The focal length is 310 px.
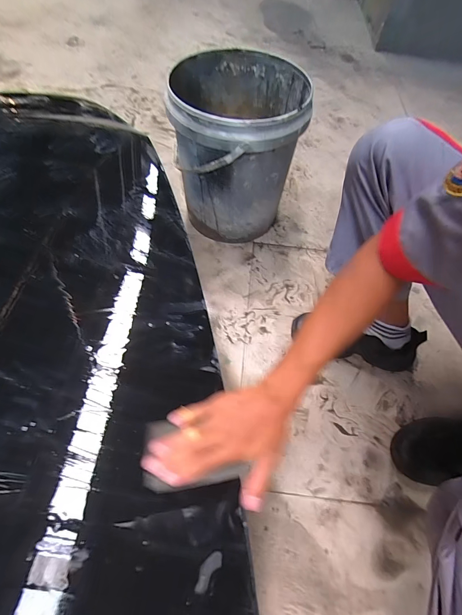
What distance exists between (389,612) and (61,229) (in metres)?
0.84

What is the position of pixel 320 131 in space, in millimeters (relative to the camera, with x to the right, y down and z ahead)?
(358, -707, 1188)

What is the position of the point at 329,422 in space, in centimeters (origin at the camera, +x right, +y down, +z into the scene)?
(21.0, 24.1, 66.5)

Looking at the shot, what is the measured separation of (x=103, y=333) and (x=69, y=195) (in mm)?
302

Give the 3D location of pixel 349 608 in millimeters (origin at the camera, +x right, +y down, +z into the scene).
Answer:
(193, 489, 530)

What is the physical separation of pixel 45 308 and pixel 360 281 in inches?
17.23

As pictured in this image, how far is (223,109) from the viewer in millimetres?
793

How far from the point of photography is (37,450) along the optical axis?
0.37 meters

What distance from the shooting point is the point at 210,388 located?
17.16 inches

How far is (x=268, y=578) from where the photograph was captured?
543mm

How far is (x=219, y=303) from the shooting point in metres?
0.78

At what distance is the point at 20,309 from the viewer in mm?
446

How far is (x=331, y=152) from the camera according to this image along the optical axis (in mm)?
1124

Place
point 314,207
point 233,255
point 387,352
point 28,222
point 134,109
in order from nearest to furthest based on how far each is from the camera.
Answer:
point 28,222 → point 387,352 → point 233,255 → point 314,207 → point 134,109

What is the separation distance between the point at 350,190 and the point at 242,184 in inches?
11.00

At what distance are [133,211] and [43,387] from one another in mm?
337

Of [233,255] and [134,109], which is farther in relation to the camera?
[134,109]

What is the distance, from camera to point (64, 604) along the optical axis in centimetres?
31.7

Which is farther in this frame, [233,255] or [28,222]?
[233,255]

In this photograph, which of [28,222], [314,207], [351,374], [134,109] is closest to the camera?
[28,222]

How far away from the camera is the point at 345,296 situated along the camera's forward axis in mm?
387

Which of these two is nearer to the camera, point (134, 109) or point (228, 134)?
point (228, 134)

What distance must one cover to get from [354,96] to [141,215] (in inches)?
51.67
